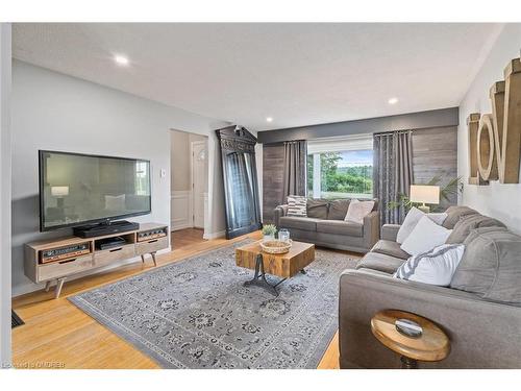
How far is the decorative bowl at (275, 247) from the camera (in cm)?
265.0
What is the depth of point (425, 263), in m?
1.361
